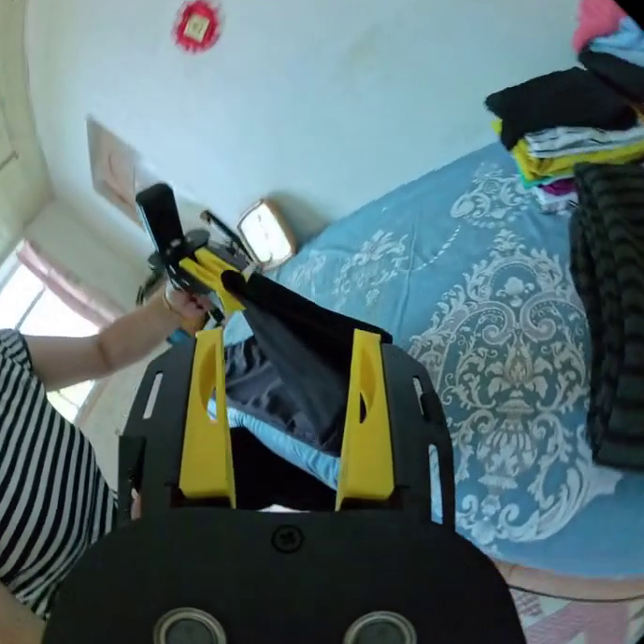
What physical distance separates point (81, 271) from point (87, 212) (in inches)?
34.30

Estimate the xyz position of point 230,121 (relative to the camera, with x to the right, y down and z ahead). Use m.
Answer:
(-0.437, -1.050, 1.083)

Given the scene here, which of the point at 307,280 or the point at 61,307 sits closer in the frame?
the point at 307,280

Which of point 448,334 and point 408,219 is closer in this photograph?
point 448,334

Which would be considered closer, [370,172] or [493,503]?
[493,503]

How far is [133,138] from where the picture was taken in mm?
1328

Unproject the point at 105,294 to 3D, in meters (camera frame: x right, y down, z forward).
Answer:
(-3.092, -0.440, 2.956)

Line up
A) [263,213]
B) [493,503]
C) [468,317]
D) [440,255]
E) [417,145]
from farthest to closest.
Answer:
[263,213] → [417,145] → [440,255] → [468,317] → [493,503]

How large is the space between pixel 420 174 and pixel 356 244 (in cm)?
43.1

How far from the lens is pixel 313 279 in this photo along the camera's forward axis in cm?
112.0

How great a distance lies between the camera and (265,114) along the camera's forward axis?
1006 mm

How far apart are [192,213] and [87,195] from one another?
6.109 feet

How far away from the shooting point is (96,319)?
2.853 metres

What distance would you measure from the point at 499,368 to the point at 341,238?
95.7 cm

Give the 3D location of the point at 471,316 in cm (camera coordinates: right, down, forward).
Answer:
(27.8, -1.3, 44.9)

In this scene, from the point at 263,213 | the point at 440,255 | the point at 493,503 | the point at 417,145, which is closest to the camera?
the point at 493,503

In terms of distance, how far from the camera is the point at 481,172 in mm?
692

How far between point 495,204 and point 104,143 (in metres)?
2.878

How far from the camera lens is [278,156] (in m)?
1.194

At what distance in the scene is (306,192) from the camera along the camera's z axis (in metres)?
1.321

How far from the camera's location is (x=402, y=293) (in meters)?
0.643

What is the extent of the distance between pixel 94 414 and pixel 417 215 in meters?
4.363

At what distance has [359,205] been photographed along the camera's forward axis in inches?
49.55
